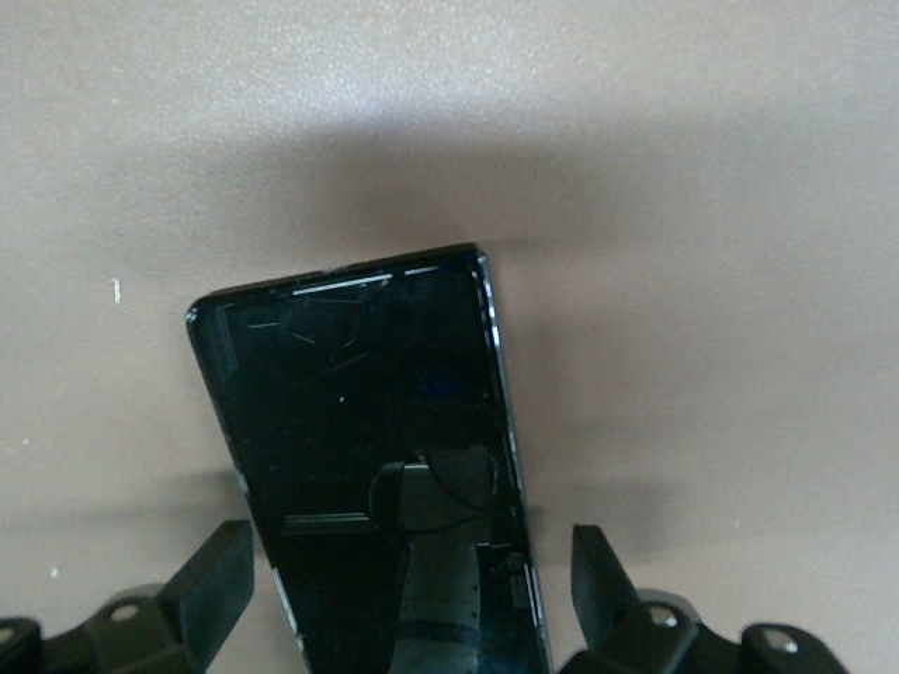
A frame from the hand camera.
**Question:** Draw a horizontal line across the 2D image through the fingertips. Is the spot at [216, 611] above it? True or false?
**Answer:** False.

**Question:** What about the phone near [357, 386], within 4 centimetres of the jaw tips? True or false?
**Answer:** False.

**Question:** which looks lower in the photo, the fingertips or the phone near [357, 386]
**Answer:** The fingertips.

